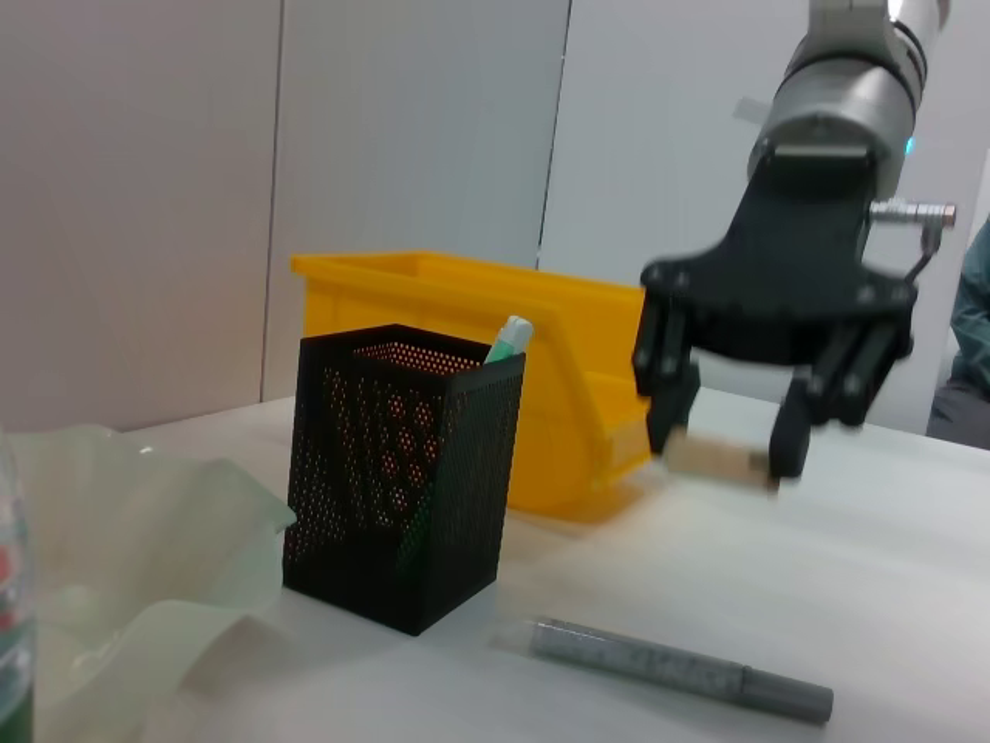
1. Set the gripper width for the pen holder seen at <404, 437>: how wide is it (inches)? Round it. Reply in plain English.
The true width of the pen holder seen at <404, 437> is 4 inches.
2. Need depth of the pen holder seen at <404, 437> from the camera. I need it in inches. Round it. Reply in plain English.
The pen holder seen at <404, 437> appears at a camera distance of 15 inches.
